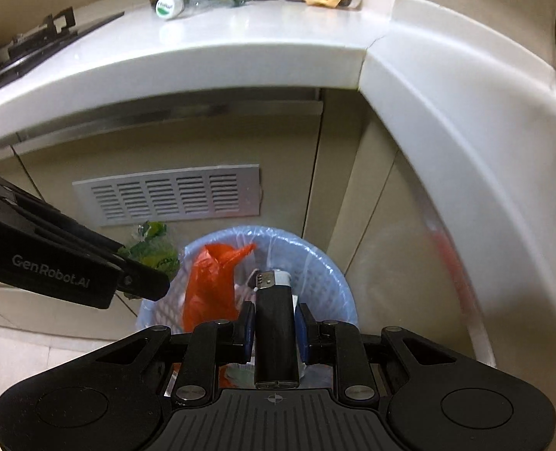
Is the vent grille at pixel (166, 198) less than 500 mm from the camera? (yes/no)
yes
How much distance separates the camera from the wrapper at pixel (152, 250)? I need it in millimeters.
The wrapper at pixel (152, 250) sits about 173 mm away.
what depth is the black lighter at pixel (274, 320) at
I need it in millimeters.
Close to 137 mm.
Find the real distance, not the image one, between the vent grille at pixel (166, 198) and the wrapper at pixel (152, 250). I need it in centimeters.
Somewhere around 16.2 cm.
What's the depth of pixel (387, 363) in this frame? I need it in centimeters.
Roughly 7.7 cm from the viewpoint.
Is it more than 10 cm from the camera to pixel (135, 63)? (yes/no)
yes
